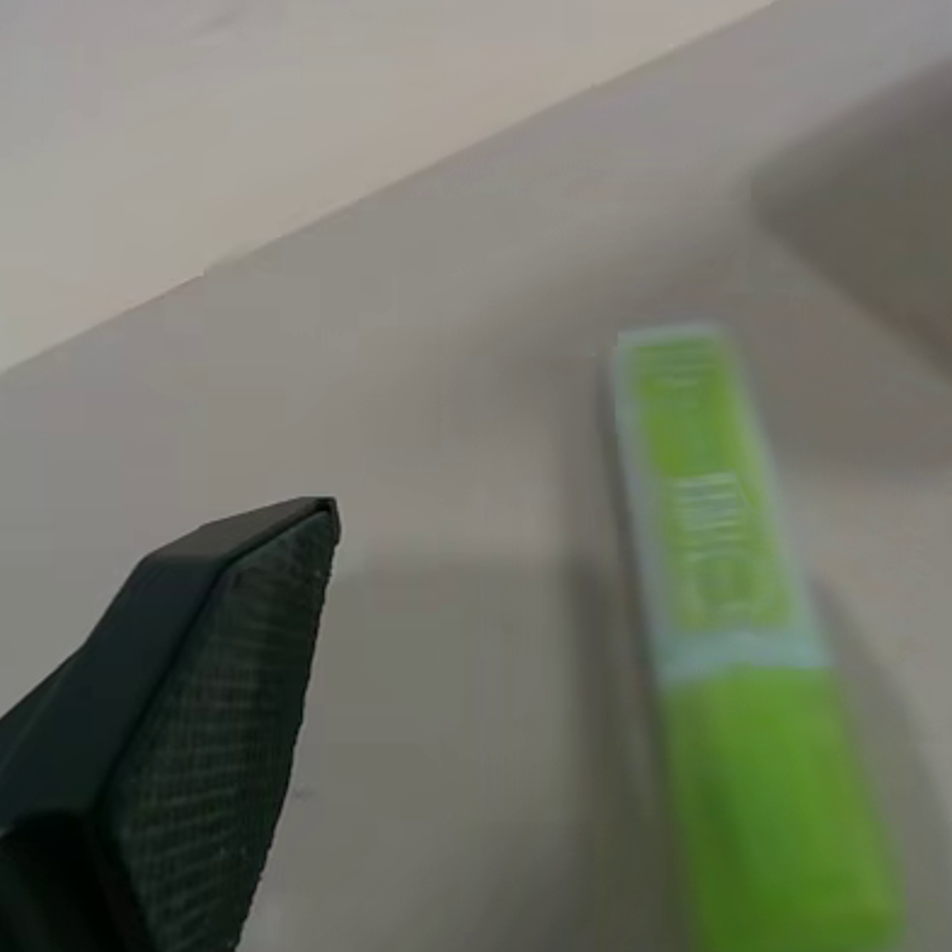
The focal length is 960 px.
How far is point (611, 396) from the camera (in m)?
0.176
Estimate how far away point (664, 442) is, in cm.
15.4
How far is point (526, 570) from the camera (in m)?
0.151
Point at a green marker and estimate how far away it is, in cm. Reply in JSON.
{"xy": [786, 861], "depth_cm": 10.4}
